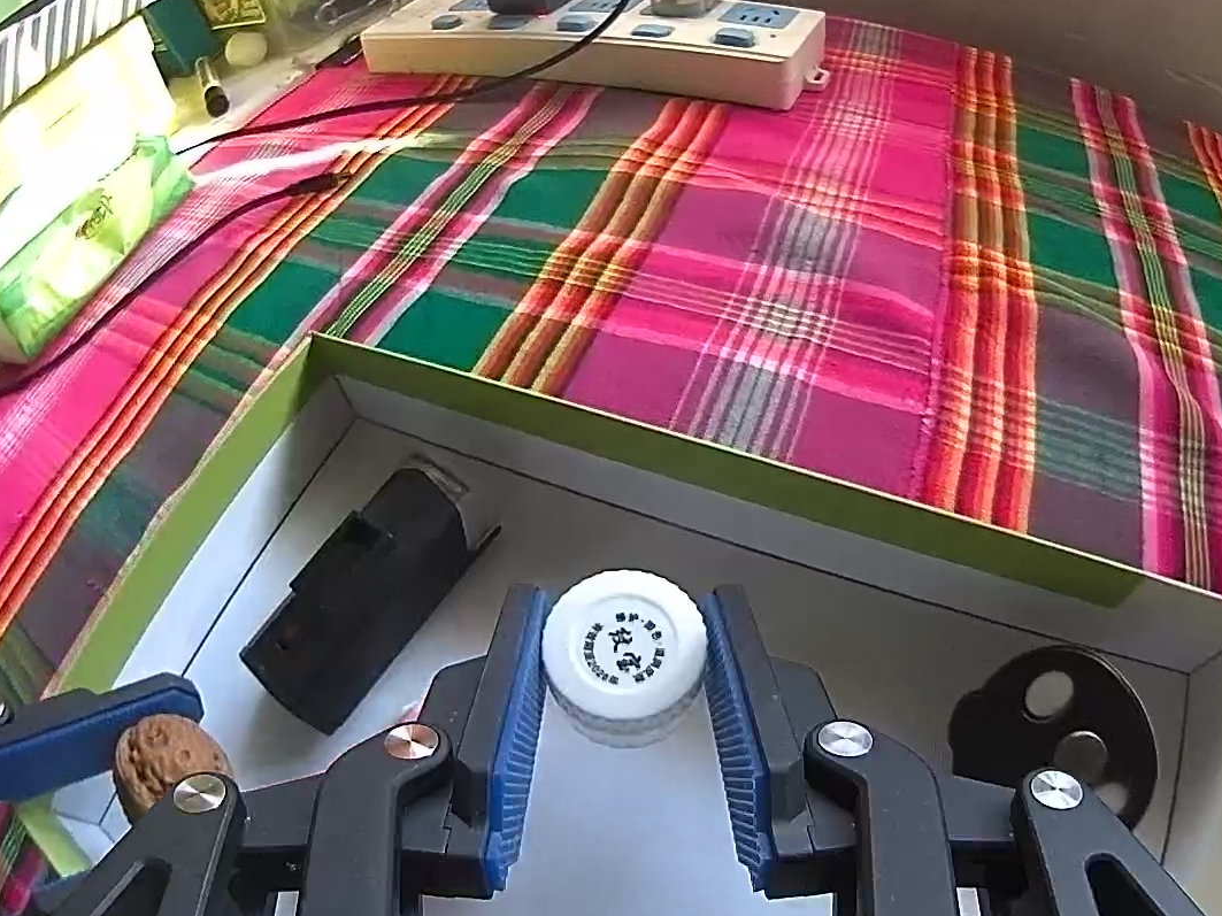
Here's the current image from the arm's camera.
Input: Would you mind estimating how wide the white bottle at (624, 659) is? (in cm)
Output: approx. 2.7 cm
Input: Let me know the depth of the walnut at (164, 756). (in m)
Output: approx. 0.101 m
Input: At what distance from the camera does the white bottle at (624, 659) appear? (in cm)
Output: approx. 10.7 cm
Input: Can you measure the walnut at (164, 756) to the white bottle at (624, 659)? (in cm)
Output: approx. 8.9 cm
